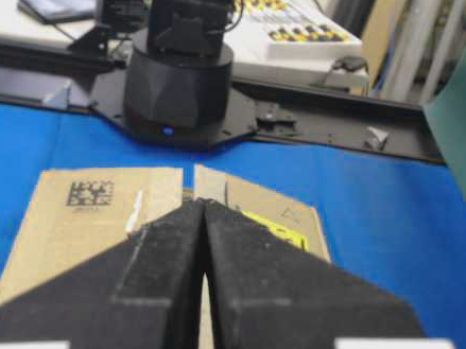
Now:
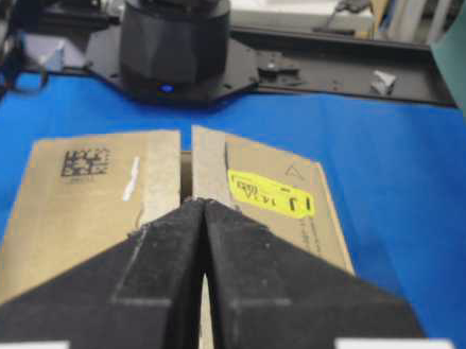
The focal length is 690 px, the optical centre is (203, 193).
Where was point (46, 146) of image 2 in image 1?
[52, 177]
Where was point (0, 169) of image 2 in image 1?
[3, 198]
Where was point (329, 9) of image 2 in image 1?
[326, 66]
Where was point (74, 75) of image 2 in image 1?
[79, 114]
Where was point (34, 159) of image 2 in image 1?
[41, 188]
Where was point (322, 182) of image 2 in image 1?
[316, 227]
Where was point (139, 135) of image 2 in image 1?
[143, 171]
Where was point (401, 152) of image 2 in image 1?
[392, 205]
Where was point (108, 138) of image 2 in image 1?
[113, 171]
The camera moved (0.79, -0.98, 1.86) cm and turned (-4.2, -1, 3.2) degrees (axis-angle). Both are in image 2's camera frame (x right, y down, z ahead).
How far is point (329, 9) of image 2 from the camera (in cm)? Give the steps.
In image 1: (326, 66)
Lens distortion: small
Without the rotation = (326, 66) rotated by (4.2, 1, -3.2) degrees = (332, 5)
Disparity in y = 5 - 9 = -4 px, too small to triangulate
Depth: about 120.9 cm
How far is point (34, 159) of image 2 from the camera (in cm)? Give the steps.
In image 1: (41, 188)
Lens distortion: small
Without the rotation = (41, 188) rotated by (4.2, 1, -3.2) degrees = (52, 146)
Disparity in x = 52 - 34 = 18 px
Pixels from centre = 52 - 203 = -151 px
Depth = (focal length * move right - pixels from centre * move ahead) / disparity = (690 * 0.79 - (-151) * 1.86) / 18 = (545.1 - (-280.86)) / 18 = 825.96 / 18 = 45.9 cm
